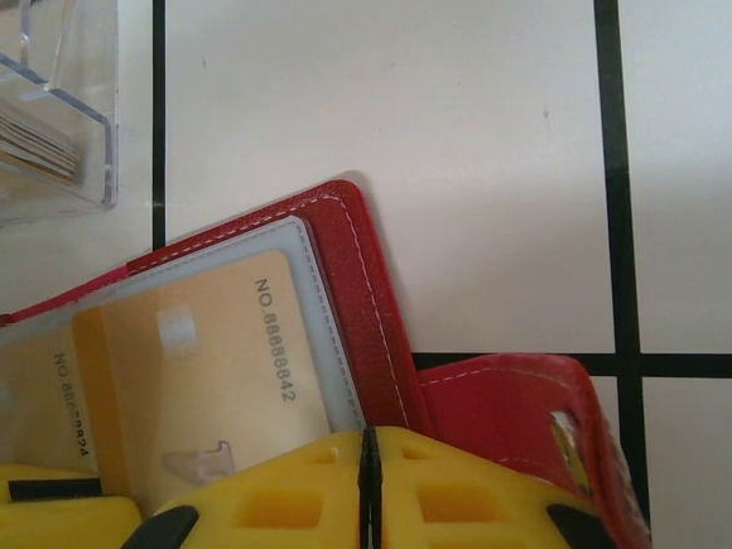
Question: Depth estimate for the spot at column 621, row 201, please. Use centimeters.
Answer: Close to 8.7 cm.

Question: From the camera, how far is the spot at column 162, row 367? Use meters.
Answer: Close to 0.107 m.

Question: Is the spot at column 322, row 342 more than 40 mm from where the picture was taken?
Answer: yes

